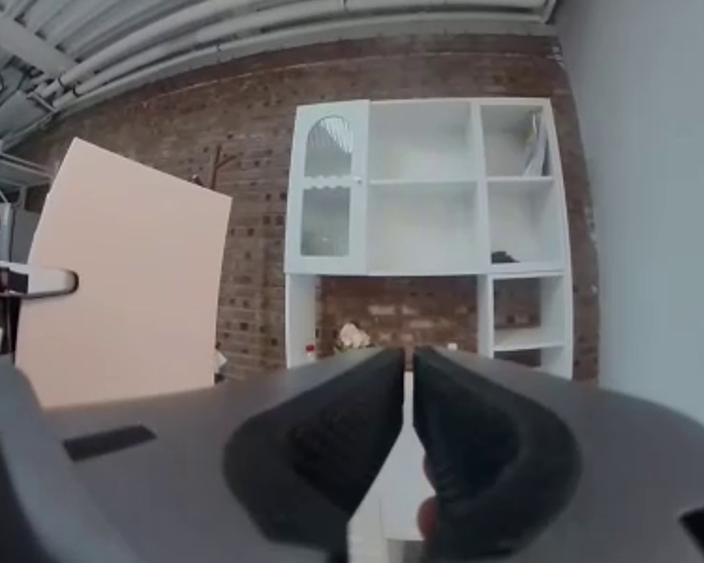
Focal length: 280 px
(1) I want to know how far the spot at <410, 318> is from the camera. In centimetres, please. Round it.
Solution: 124 centimetres
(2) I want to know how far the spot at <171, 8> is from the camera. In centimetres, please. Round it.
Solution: 126 centimetres
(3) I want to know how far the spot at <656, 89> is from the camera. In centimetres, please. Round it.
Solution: 46 centimetres
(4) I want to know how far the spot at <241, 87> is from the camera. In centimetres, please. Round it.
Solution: 144 centimetres
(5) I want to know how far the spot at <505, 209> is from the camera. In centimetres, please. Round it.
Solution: 104 centimetres
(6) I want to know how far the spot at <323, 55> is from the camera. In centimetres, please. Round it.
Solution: 130 centimetres
